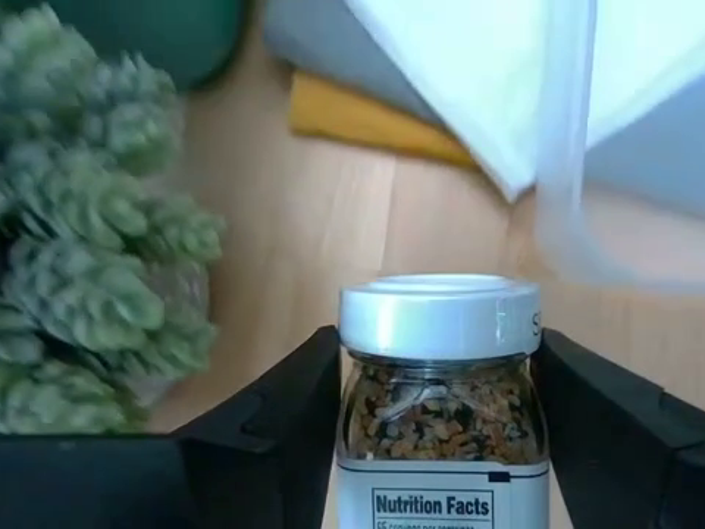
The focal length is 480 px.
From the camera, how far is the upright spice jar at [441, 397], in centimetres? Somewhere near 7.9cm.
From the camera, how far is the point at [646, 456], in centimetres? Somewhere near 5.8cm.
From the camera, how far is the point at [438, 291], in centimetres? Somewhere near 7.9cm.
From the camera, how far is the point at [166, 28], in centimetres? Somewhere near 16.4cm.
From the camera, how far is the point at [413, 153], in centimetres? Somewhere near 19.3cm.
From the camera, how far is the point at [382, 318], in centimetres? Somewhere near 8.1cm.
